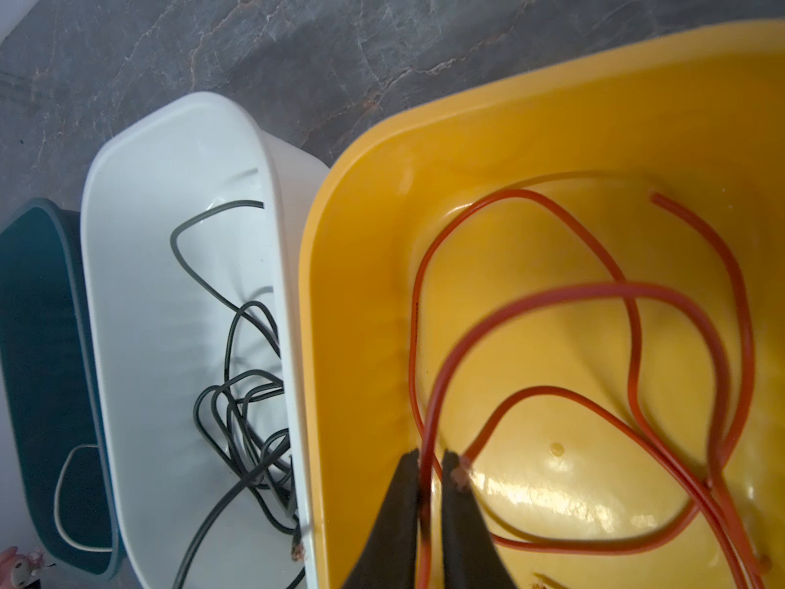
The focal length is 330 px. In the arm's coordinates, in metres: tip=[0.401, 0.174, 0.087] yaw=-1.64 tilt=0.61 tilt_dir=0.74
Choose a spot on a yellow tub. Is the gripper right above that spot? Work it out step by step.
Yellow tub: pixel (614, 102)
Going straight down, the gripper lands at: (489, 387)
Gap right in the picture ≈ 0.046 m
Gap up in the picture ≈ 0.093 m
Picture right, in the arm's axes = (cos(yaw), sin(yaw)) = (cos(-1.64), sin(-1.64)) = (-0.069, -0.998)
Picture up, in the arm's axes = (-sin(yaw), cos(yaw)) = (0.998, -0.069)
Move = gap right * picture right + gap up * picture up = 0.046 * (-0.069, -0.998) + 0.093 * (0.998, -0.069) = (0.090, -0.052) m
Goal = tip + move = (0.401, 0.174) + (0.090, -0.052) = (0.491, 0.122) m
Distance to move = sqrt(0.090^2 + (-0.052)^2) = 0.104 m
Lined up (within 0.02 m)? 0.104 >= 0.02, so no
